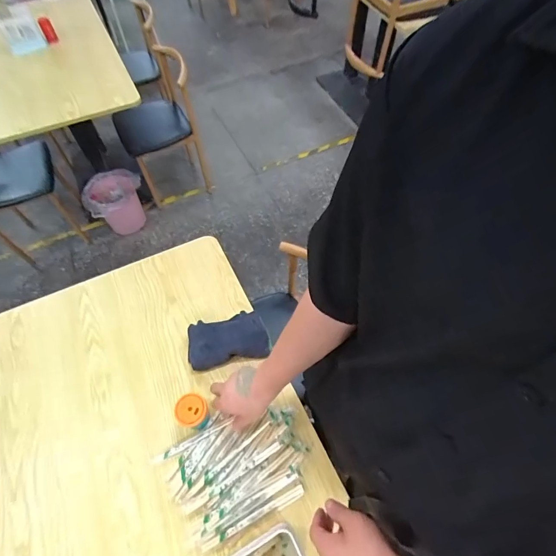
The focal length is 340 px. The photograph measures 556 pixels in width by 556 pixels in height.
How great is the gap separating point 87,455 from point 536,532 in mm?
672

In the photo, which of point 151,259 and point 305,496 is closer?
point 305,496

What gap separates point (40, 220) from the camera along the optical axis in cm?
170.7

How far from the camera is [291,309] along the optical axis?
1153mm

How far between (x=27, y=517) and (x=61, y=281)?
1248 millimetres

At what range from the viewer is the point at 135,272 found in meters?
0.892

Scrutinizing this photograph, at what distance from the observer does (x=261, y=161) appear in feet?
6.724

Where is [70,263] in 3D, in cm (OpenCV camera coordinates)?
(-99.1, -6.9, 163.5)

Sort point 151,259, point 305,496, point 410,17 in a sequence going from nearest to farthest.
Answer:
point 305,496 < point 151,259 < point 410,17

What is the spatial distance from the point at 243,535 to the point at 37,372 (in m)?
0.537

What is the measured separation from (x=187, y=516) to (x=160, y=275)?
0.533m

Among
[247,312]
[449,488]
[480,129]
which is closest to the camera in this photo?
[480,129]

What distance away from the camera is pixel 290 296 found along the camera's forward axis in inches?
45.43

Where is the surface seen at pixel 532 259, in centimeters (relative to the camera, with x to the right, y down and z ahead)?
(14.8, -1.1, 19.9)

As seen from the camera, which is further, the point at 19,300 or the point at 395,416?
the point at 19,300

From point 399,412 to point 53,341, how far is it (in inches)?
30.73

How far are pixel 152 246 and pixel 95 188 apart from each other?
384mm

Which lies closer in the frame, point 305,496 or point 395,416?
point 395,416

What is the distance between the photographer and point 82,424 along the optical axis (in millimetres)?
659

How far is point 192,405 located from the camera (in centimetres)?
64.2

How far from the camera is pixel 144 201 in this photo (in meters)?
1.853

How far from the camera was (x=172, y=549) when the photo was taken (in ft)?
1.854

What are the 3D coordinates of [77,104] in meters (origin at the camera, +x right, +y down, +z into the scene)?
(-0.701, -0.605, 1.193)
